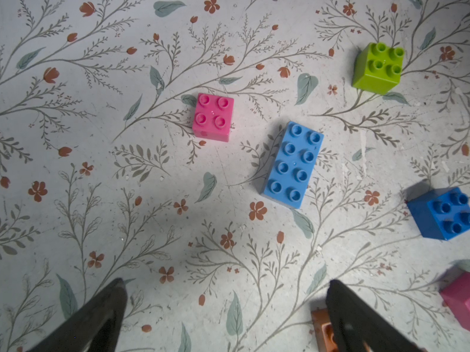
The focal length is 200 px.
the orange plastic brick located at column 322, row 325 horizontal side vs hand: right
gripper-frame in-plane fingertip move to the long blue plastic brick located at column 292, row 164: right by 5.1 cm and up by 2.3 cm
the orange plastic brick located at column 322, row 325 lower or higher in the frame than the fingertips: lower
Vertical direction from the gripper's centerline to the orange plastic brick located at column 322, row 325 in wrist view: down
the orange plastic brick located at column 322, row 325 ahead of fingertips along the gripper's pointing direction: 2.4 cm
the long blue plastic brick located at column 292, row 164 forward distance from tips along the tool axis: 8.8 cm
